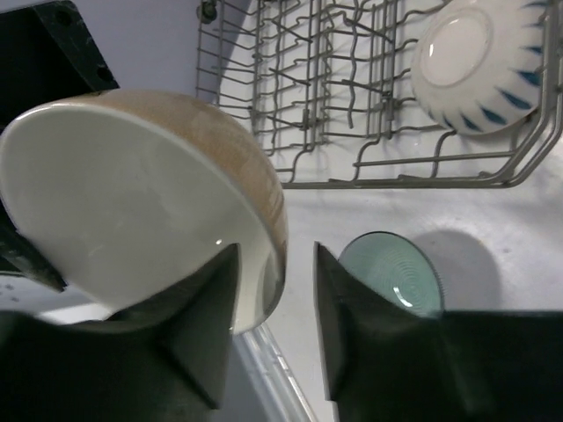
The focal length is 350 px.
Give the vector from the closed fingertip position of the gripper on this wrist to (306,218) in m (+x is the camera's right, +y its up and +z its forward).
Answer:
(0.030, 0.006, 0.320)

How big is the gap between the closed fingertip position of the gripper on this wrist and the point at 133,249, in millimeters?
77

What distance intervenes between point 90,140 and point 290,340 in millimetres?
418

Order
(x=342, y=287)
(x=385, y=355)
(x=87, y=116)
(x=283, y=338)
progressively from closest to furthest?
(x=385, y=355) < (x=342, y=287) < (x=87, y=116) < (x=283, y=338)

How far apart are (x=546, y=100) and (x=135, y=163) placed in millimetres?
279

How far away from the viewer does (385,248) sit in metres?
0.332

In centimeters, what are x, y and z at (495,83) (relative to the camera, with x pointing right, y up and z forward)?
(14.3, 8.7, 23.7)

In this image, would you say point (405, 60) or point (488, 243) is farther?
point (405, 60)

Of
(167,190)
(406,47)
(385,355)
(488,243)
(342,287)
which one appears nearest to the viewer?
(385,355)

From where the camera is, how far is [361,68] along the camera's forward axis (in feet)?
1.325

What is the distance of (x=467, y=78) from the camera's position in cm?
24.7

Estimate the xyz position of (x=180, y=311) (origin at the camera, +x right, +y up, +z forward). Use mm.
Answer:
(-25, -24, 79)

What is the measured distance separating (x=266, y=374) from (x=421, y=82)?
45.3 cm

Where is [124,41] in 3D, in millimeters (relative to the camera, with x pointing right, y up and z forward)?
(-280, 286, 586)

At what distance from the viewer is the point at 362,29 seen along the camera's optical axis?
40.4 centimetres

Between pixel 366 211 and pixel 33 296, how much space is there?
457 millimetres

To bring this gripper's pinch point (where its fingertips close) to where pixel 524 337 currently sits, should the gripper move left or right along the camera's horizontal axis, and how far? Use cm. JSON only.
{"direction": "right", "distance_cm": 2.8}

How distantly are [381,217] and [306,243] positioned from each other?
123 millimetres

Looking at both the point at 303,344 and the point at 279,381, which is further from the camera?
the point at 279,381

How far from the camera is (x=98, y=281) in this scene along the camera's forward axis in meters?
0.169

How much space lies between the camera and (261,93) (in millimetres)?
550

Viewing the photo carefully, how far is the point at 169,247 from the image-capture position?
0.178m

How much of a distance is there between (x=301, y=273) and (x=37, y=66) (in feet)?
1.201

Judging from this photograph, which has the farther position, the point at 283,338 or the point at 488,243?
the point at 283,338

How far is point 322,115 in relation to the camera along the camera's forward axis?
44.7 cm

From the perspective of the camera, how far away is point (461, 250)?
312 mm

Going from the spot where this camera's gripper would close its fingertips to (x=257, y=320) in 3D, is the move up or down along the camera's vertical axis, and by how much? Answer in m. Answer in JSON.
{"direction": "down", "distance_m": 0.031}
